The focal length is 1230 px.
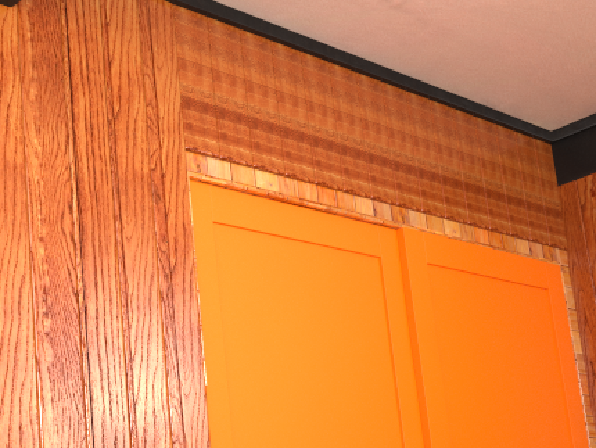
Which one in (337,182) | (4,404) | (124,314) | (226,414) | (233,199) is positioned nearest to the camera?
(4,404)

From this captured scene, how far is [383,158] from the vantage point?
375cm

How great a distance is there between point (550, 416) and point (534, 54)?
119cm

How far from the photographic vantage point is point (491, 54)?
152 inches

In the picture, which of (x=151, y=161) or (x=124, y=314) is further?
(x=151, y=161)

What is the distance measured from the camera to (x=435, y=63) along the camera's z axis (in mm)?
3874

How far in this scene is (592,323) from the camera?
4268 millimetres

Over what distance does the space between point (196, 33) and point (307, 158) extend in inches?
18.3

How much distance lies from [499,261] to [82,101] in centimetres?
167

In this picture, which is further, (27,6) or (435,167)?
(435,167)

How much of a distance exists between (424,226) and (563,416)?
0.86m

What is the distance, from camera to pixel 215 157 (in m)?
3.24

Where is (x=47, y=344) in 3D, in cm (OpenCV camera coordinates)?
(-54, 26, 268)

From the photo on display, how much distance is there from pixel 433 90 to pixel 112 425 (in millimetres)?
1776

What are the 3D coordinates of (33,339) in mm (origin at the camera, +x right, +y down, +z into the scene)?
(-566, 248, 2656)

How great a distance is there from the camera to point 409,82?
12.9 ft

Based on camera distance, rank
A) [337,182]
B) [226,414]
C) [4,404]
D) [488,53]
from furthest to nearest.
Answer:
[488,53]
[337,182]
[226,414]
[4,404]

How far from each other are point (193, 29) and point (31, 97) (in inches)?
24.0

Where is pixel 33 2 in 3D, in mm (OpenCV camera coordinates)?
(-615, -514, 2952)

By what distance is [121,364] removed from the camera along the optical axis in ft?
9.19

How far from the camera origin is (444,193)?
12.9 feet

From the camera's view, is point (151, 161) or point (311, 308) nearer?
point (151, 161)

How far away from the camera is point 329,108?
363cm
